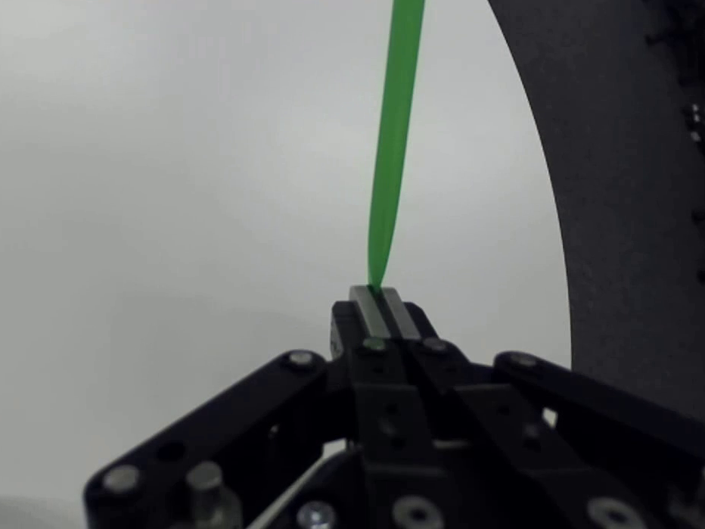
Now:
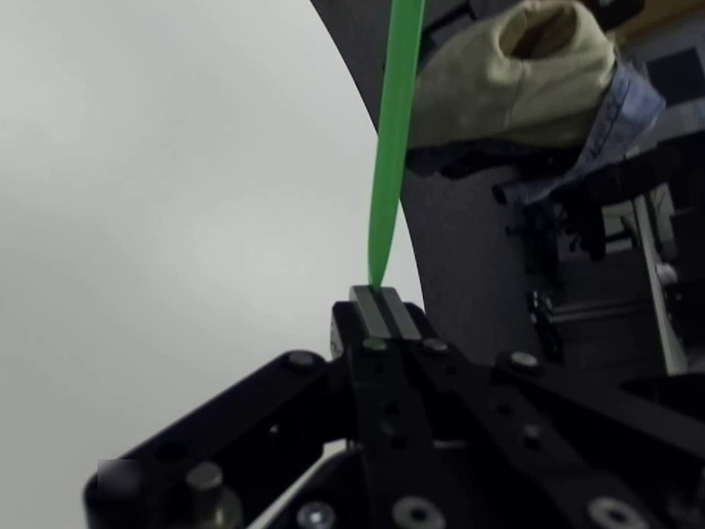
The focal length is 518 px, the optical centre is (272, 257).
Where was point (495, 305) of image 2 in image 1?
[642, 132]
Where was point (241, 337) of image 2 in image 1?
[281, 160]
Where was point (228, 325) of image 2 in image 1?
[260, 147]
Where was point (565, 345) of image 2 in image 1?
out of view
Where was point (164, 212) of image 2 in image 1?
[147, 21]
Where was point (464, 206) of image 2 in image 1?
[584, 22]
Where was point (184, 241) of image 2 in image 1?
[182, 53]
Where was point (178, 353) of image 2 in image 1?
[200, 183]
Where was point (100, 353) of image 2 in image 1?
[97, 190]
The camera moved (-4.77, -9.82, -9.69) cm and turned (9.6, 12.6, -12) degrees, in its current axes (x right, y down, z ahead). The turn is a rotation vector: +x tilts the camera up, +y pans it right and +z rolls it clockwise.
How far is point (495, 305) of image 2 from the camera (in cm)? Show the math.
In image 1: (642, 132)
Lens distortion: small
With the camera's turn undone = (642, 132) rotated by (-9.6, -12.6, 12) degrees = (495, 288)
Parallax in y = 288 - 305 = -17 px
Pixels from centre = 288 - 257 = 31 px
Depth = (focal length × move down - pixels from centre × move ahead) / parallax = (518 × (-9.82) - 31 × (-9.69)) / (-17) = (-5086.76 - (-300.39)) / (-17) = -4786.37 / (-17) = 281.6 cm
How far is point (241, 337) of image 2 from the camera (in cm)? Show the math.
In image 1: (281, 160)
Lens distortion: small
With the camera's turn undone = (281, 160) rotated by (-9.6, -12.6, 12) degrees = (178, 239)
Parallax in y = 239 - 337 = -98 px
Pixels from centre = 239 - 257 = -18 px
Depth = (focal length × move down - pixels from centre × move ahead) / parallax = (518 × (-9.82) - (-18) × (-9.69)) / (-98) = (-5086.76 - 174.42) / (-98) = -5261.18 / (-98) = 53.7 cm
